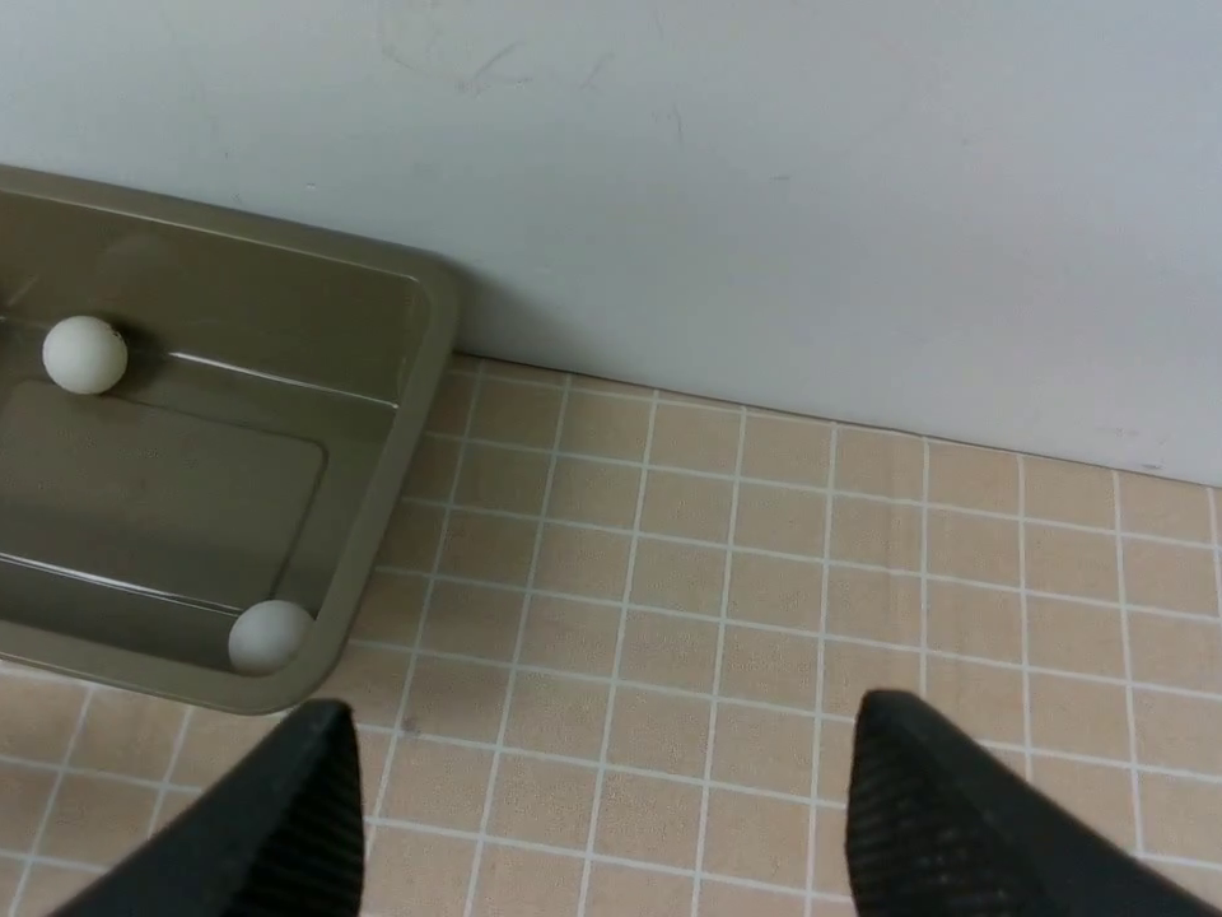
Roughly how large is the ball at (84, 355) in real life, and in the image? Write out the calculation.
Real span ≈ 3.9 cm
Endpoints: (84, 316), (84, 392)
Span in pixels = 392 − 316 = 76 px
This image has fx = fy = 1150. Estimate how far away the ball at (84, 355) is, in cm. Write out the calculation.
Depth = focal length × real span ÷ span in pixels = 1150 × 3.9 ÷ 76 = 59.0 cm
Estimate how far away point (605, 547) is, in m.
0.575
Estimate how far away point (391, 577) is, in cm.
56.7
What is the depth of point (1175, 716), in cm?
53.6
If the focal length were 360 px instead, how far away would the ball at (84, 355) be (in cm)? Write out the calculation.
Depth = focal length × real span ÷ span in pixels = 360 × 3.9 ÷ 76 = 18.5 cm
